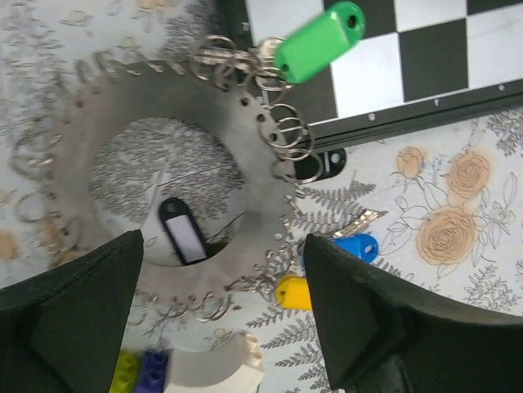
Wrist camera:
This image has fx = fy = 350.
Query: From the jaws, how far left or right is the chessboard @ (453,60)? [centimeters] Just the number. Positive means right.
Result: +12.0
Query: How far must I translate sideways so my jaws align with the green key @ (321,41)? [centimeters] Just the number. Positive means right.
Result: +4.8
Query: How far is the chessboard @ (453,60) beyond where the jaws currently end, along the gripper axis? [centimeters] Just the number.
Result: 8.9
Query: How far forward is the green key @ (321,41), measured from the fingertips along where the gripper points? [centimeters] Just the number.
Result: 8.5
